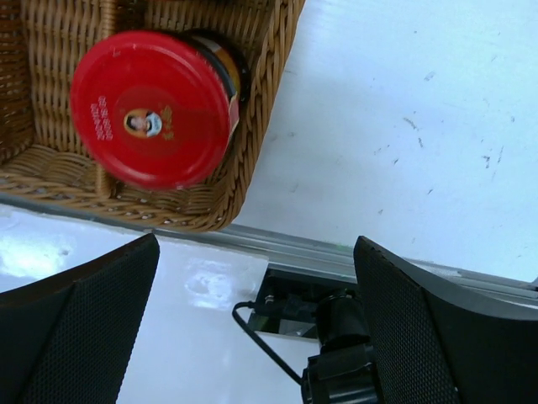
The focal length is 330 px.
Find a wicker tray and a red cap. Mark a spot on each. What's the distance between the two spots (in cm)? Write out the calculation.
Wicker tray: at (47, 167), depth ~ 26.3 cm
Red cap: at (152, 109), depth ~ 13.0 cm
Difference across the image ~ 13.3 cm
Depth difference = 26.3 - 13.0 = 13.3 cm
Distance = sqrt(difference across the image**2 + depth difference**2) = sqrt(13.3**2 + 13.3**2) = 18.8 cm
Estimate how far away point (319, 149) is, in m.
0.294
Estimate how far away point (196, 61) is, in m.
0.123
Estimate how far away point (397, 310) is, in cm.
9.9
